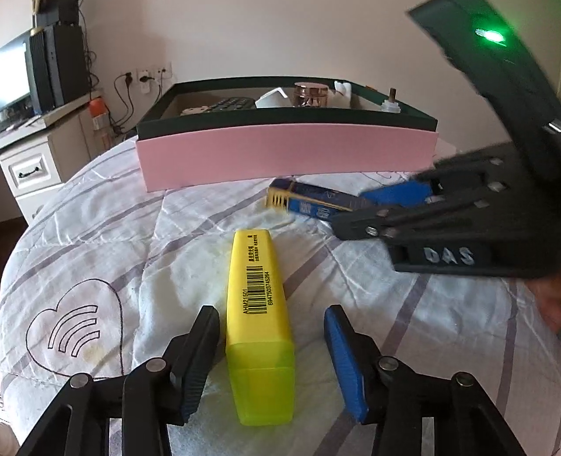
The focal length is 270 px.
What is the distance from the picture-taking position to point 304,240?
16.1 cm

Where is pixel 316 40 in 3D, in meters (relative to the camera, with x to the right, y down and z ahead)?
(0.186, -0.927, 1.091)

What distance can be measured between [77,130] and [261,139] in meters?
1.051

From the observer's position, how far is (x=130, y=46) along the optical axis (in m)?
0.905

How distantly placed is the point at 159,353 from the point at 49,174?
100.1cm

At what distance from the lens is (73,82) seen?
763mm

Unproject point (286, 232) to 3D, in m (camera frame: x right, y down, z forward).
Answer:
(0.003, 0.003, 0.166)

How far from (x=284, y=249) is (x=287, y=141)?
9.9 cm

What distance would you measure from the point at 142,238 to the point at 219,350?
9.3cm

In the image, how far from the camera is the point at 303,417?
0.261 feet

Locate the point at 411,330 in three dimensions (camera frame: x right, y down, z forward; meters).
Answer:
(0.062, 0.047, 0.111)

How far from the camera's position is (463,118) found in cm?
148.4

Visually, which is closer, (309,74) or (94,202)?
(94,202)

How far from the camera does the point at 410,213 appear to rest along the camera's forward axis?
4.66 inches

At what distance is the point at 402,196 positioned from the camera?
6.50 inches

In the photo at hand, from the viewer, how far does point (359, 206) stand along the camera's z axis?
0.561ft

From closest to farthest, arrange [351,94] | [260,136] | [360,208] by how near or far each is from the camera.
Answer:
[360,208] → [260,136] → [351,94]

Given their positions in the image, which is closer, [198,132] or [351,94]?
[198,132]

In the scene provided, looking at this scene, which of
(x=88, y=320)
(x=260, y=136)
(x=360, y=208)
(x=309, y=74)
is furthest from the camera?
(x=309, y=74)

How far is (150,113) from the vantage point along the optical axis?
0.208 meters

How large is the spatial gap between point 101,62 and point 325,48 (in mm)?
1100

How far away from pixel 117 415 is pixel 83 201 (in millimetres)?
192

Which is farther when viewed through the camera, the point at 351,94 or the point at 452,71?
the point at 452,71
